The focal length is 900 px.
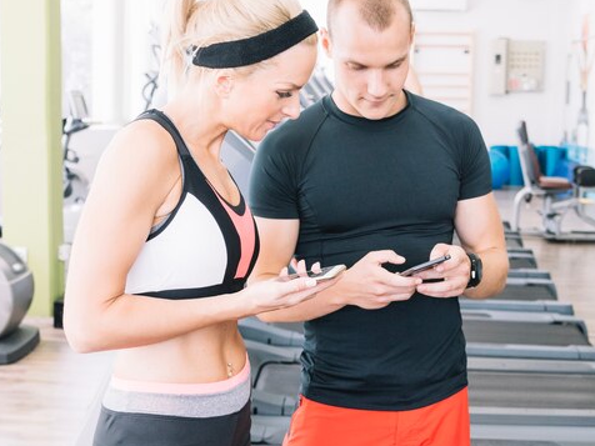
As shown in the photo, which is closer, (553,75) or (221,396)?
(221,396)

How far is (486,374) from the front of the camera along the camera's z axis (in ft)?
12.1

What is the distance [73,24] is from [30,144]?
164 inches

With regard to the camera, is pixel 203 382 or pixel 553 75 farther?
pixel 553 75

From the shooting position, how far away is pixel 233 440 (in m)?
1.35

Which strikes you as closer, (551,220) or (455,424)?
(455,424)

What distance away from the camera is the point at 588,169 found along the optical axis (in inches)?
337

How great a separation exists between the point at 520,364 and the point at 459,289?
2314 millimetres

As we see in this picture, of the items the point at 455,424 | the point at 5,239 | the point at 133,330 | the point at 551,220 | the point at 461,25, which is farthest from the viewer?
the point at 461,25

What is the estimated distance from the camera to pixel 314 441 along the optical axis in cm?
167

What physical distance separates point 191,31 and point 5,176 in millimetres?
4157

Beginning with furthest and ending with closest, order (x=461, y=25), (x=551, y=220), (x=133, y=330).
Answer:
(x=461, y=25)
(x=551, y=220)
(x=133, y=330)

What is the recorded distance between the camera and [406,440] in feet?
5.40

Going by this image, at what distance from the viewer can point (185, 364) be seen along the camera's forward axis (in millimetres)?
1295

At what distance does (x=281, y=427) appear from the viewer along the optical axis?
2874 mm

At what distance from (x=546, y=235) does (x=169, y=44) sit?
7.49m

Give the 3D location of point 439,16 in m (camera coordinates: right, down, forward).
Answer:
(2.09, -3.05, 13.22)

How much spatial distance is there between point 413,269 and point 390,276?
0.06m

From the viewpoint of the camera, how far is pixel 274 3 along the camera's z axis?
1.33 m

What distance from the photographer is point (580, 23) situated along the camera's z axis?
12392 millimetres

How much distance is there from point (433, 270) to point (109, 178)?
0.66m

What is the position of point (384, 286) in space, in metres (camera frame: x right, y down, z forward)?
(0.15, 0.11, 1.54)

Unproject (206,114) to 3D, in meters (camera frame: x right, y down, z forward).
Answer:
(-0.13, -0.16, 1.33)
